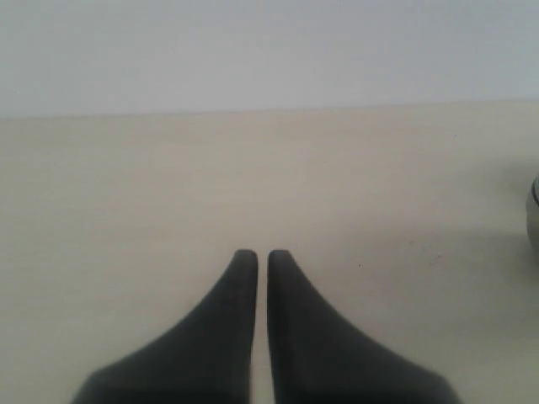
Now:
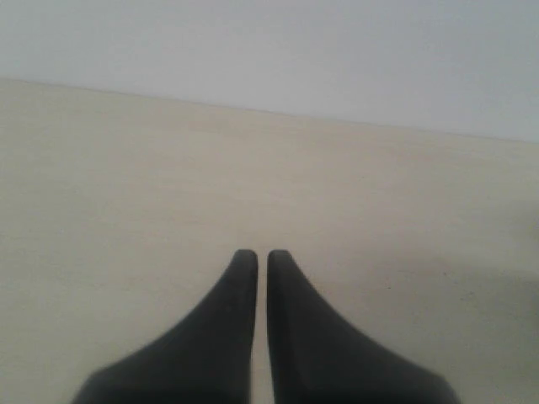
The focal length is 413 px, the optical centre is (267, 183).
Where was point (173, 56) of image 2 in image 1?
[119, 73]
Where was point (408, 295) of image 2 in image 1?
[379, 271]
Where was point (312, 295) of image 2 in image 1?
on the gripper
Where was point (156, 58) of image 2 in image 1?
[101, 77]
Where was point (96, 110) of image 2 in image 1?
[48, 140]
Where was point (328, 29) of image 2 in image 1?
[268, 22]
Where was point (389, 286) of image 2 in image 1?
[360, 265]
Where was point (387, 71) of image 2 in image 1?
[333, 55]
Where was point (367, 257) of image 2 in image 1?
[336, 240]
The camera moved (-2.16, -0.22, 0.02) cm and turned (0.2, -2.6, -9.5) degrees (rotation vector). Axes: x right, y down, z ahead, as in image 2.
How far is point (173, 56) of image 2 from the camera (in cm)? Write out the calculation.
Match in image 1: (119, 73)
Lens distortion: small
With the camera's turn undone = (119, 73) rotated by (-0.2, 2.6, 9.5) degrees = (160, 55)
Parallax in x = 160 − 173 = -13 px
Pixels from centre = 160 − 267 = -107 px
Depth = (focal length × move right − pixels from centre × move ahead) ÷ parallax = (413 × (-2.16) − (-107) × 0.02) ÷ (-13) = (-892.08 − (-2.14)) ÷ (-13) = -889.94 ÷ (-13) = 68.5 cm
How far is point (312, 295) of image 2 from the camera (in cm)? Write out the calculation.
Match in image 1: it moves with the camera, so can't triangulate
Depth ≈ 8.4 cm
